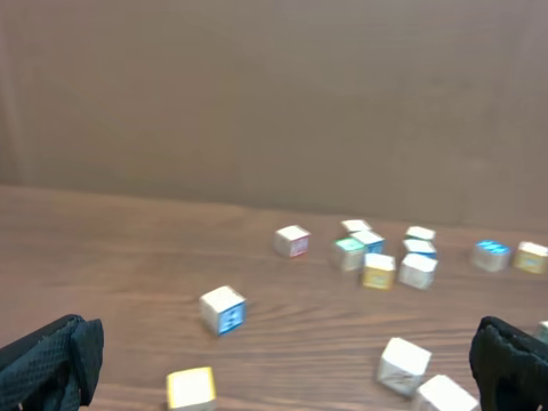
To help a person at the camera spot the small cube at pixel <192, 389>, should I tell them it's right or left of the white cube at pixel <437, 388>?
left
If you edit the photo so the white cube at pixel <437, 388> and the small cube at pixel <192, 389> trade places, would the small cube at pixel <192, 389> then be on the left or right of the white cube at pixel <437, 388>?
right
